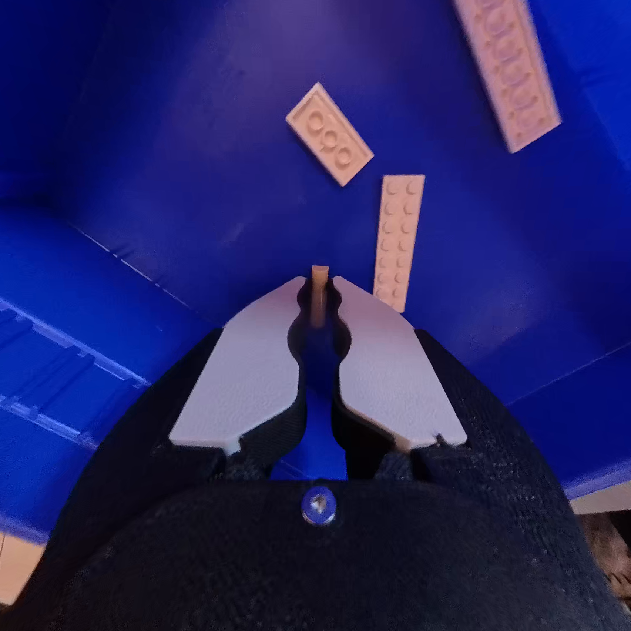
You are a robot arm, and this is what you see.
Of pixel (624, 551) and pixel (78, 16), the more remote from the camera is pixel (624, 551).
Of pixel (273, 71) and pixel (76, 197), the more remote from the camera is pixel (76, 197).
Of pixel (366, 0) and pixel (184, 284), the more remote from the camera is pixel (184, 284).
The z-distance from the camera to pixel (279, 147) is 0.117m.
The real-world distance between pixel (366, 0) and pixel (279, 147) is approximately 0.053m.
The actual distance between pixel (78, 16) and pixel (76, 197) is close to 0.068m.
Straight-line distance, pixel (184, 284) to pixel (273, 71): 0.102m.
